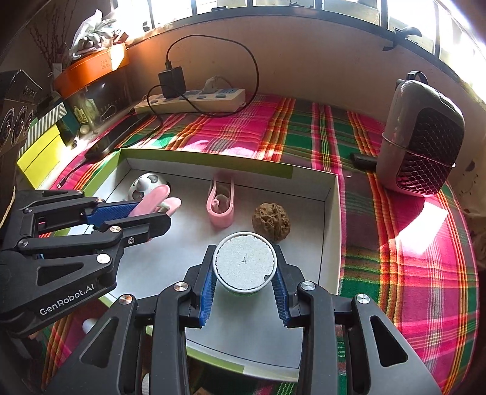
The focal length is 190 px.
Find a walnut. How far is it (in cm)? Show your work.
Pixel: (270, 222)
Endpoints: (255, 209), (289, 233)
Span in pixels = √((289 - 255)² + (233 - 209)²) = 42 px
Actual span ≈ 3.0 cm
Depth = focal length · actual span / span in pixels = 190 · 3.0 / 42 = 13.6 cm
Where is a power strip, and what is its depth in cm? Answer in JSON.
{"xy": [194, 100], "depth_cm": 30.6}
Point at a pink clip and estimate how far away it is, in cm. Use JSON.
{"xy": [152, 197], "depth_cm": 13.0}
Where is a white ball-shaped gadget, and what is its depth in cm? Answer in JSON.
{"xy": [145, 184], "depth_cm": 16.1}
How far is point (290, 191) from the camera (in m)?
0.17
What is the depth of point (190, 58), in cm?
34.6
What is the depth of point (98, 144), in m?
0.27
